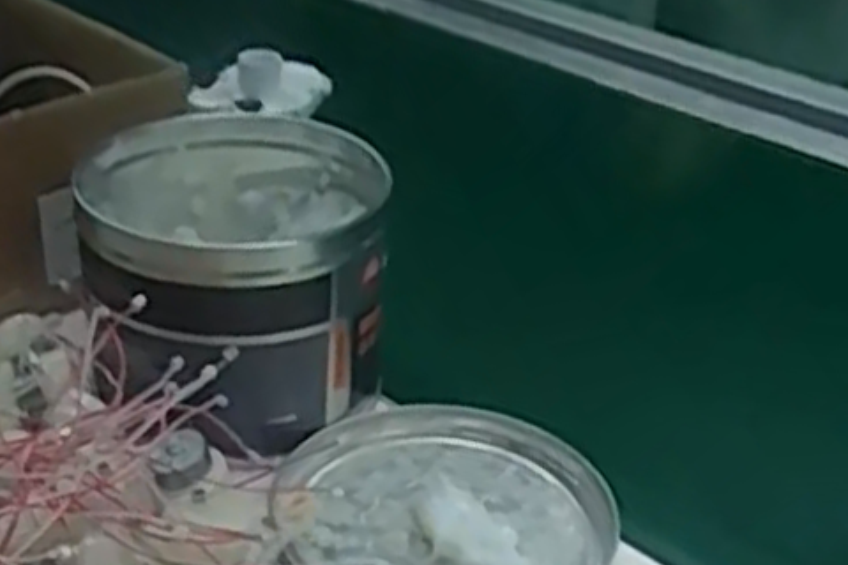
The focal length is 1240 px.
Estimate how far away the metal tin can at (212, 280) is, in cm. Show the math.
Edge pixels: (231, 112), (231, 453)
Physical size ≈ 14.8 cm
Apparent size = 453 - 112 = 341 px
Depth = focal length · physical size / apparent size = 1240 · 14.8 / 341 = 53.8 cm
